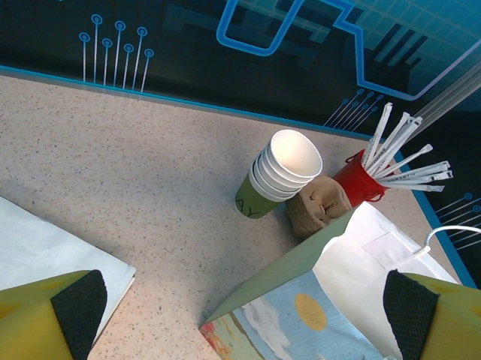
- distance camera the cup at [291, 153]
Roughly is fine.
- 47 cm
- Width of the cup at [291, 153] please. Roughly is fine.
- 9 cm
